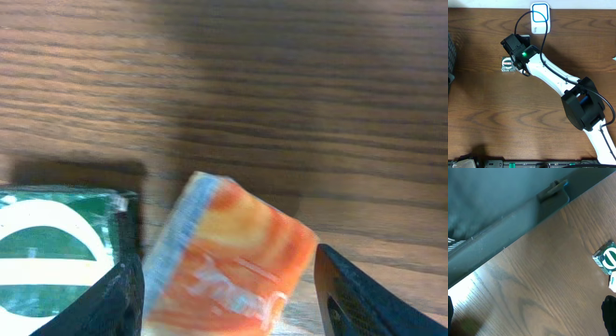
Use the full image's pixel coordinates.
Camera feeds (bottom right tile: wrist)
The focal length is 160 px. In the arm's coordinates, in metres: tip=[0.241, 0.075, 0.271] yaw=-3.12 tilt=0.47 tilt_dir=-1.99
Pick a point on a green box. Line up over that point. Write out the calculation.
Green box: pixel (609, 258)
Spot straight below the gripper: (500, 260)
Offset right in the image: about 0.277 m
Offset up in the image: about 0.005 m
Image right, in the arm's axes = (cos(yaw), sin(yaw)) = (cos(-3.12), sin(-3.12)) = (-1.000, -0.022)
Image up, in the arm's axes = (-sin(yaw), cos(yaw)) = (0.022, -1.000)
Move = offset right * image right + offset up * image up = 0.277 * (-1.000, -0.022) + 0.005 * (0.022, -1.000) = (-0.277, -0.011) m
Goal = tip + move = (0.241, 0.075) + (-0.277, -0.011) = (-0.036, 0.064) m
Distance to move = sqrt((-0.277)^2 + (-0.011)^2) = 0.277 m
Already lined up (within 0.02 m)? 0.277 >= 0.02, so no
